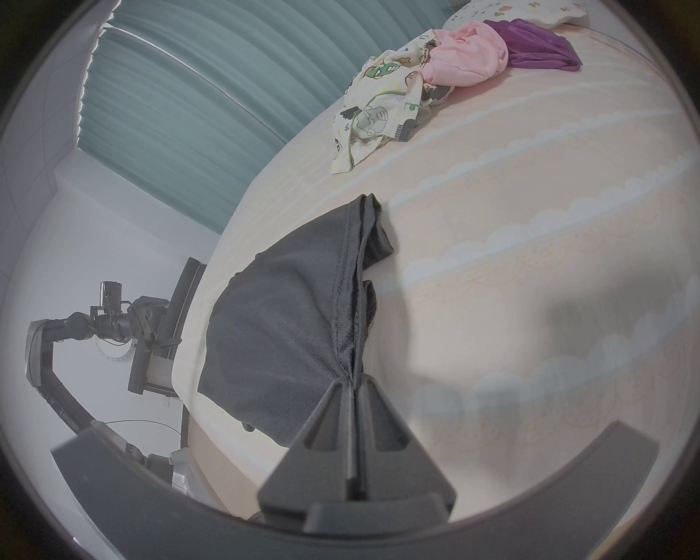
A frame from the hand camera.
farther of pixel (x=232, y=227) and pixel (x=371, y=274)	Pixel (x=232, y=227)
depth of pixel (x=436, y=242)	0.118 m
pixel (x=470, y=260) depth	0.098 m
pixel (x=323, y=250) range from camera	0.158 m
